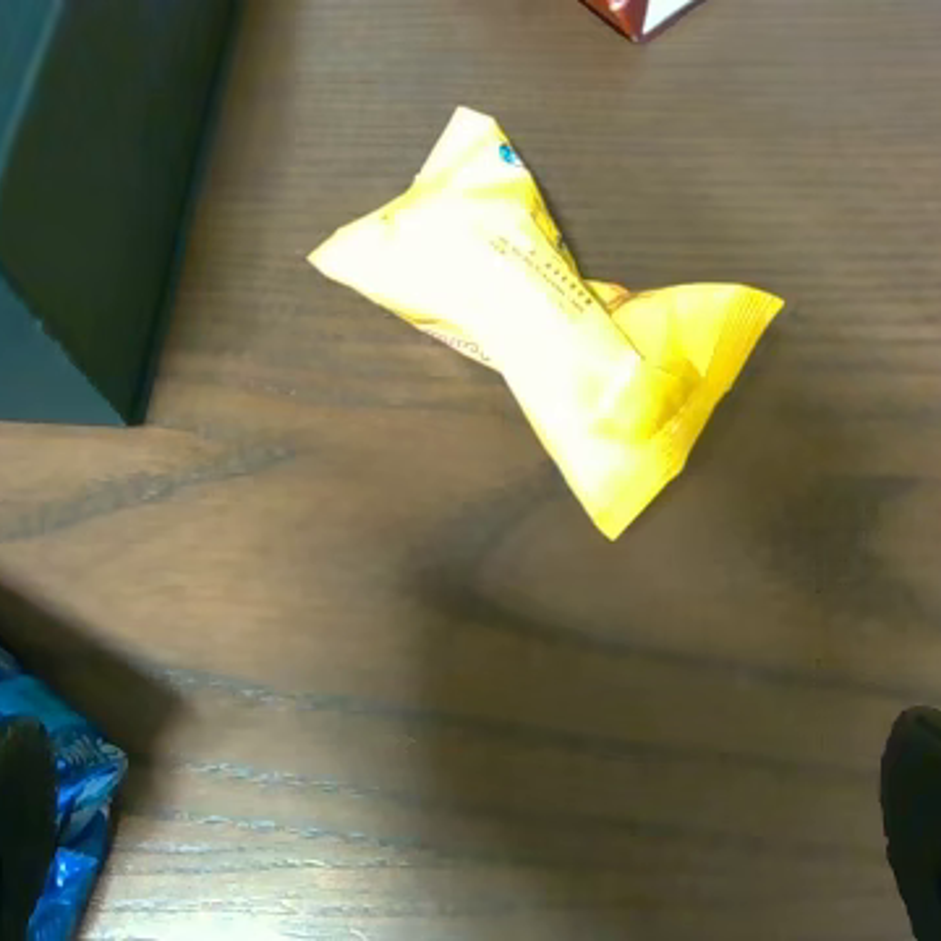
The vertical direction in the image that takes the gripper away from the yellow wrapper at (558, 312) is down.
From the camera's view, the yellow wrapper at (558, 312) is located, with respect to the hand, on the right.
